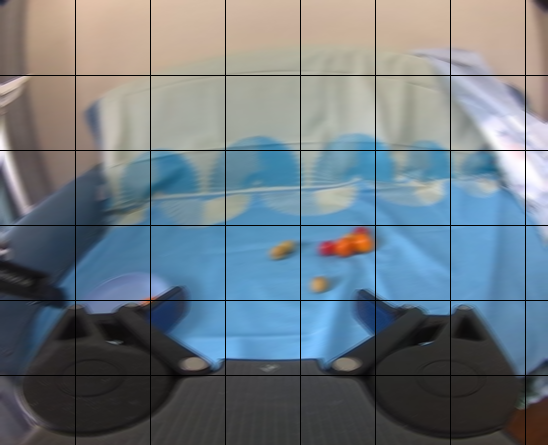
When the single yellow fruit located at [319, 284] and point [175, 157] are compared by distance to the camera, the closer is the single yellow fruit located at [319, 284].
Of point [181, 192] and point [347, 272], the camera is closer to point [347, 272].
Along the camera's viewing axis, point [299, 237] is 526 millimetres out.
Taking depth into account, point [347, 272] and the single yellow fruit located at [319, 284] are 65 millimetres apart.
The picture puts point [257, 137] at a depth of 674 millimetres.
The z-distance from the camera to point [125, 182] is 655 millimetres.
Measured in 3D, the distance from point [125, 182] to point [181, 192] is 178 millimetres.
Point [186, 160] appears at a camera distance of 674 millimetres.
